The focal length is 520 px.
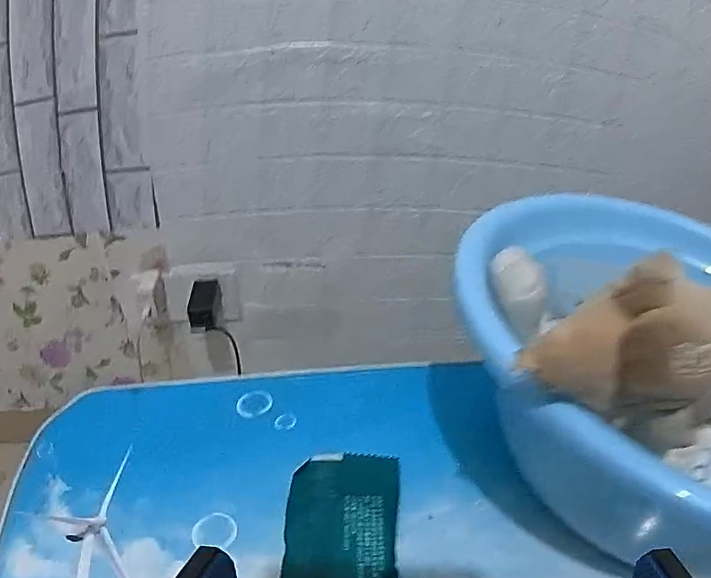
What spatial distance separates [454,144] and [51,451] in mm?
582

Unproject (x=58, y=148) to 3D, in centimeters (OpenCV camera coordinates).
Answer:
(-41.6, -21.8, 62.5)

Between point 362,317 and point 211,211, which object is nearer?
point 211,211

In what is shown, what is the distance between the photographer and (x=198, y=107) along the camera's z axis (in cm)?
61.9

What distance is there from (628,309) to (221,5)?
605mm

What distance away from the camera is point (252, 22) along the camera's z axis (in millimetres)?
565

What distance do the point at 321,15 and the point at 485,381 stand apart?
492mm

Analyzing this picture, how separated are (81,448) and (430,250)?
58.0 centimetres

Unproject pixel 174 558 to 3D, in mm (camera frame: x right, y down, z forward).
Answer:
(-83, 111, 193)

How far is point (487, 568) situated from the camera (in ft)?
0.62

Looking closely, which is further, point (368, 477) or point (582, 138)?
point (582, 138)

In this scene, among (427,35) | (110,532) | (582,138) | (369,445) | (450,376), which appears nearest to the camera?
(110,532)

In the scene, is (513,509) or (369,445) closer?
(513,509)

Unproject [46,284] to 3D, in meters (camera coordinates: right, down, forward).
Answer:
(-0.505, -0.035, 0.742)

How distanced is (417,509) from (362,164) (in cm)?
53.0

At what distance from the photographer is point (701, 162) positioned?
65.7 centimetres

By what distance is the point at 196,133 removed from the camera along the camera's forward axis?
2.098 feet

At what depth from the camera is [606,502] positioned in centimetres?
15.8

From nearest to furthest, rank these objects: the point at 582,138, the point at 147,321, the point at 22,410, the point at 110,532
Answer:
1. the point at 110,532
2. the point at 582,138
3. the point at 147,321
4. the point at 22,410

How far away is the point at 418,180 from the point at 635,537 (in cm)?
58.5

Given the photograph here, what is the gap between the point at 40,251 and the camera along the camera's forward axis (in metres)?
0.71

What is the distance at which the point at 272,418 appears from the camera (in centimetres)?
26.6

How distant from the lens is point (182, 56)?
581 mm
